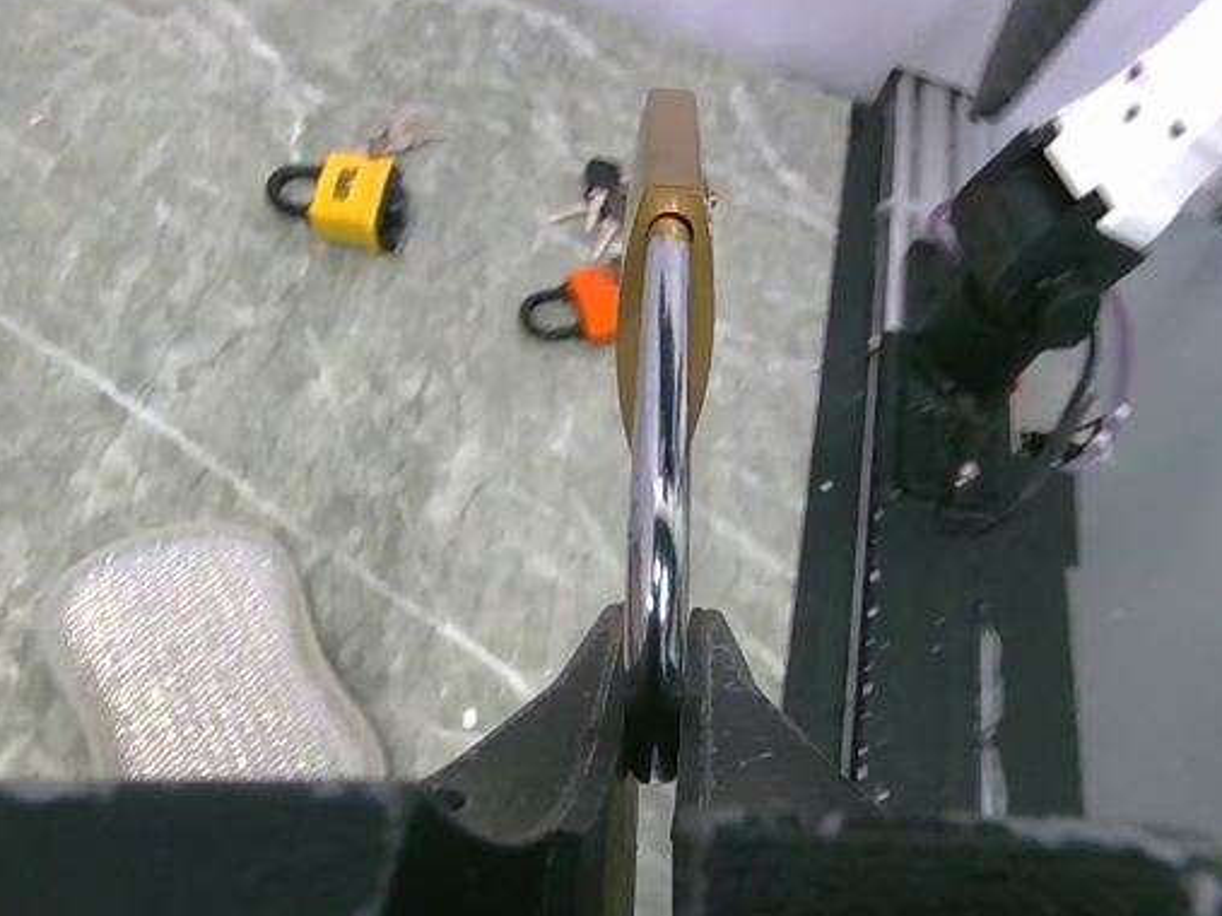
estimated width of the yellow padlock: 47 mm
the yellow padlock len: 73 mm
